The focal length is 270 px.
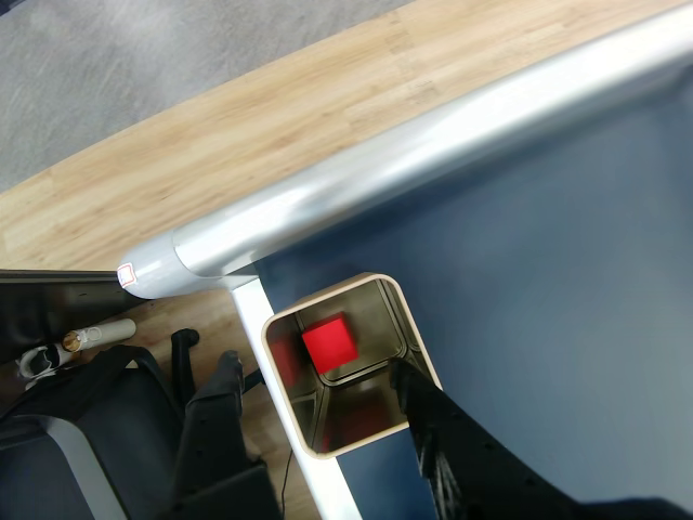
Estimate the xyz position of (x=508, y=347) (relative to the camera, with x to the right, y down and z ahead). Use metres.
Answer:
(0.138, 0.071, 0.217)

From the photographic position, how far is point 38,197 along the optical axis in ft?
3.059

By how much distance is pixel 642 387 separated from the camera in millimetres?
218

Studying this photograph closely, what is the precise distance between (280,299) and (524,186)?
210 mm

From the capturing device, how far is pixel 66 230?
936mm

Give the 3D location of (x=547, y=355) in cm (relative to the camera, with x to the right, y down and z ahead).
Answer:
(17.0, 7.8, 21.7)

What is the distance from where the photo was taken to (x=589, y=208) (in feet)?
0.667

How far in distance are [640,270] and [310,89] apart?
91.1 centimetres

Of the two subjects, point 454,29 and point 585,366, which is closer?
point 585,366

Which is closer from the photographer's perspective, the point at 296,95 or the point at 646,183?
the point at 646,183

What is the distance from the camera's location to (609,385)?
219 mm

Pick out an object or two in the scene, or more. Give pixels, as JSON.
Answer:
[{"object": "red cube", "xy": [327, 342]}]

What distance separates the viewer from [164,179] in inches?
35.42

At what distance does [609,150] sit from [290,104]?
86.0cm

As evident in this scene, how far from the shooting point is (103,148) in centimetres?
90.9

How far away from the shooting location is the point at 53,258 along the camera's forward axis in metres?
0.949

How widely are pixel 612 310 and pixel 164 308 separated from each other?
3.423 ft
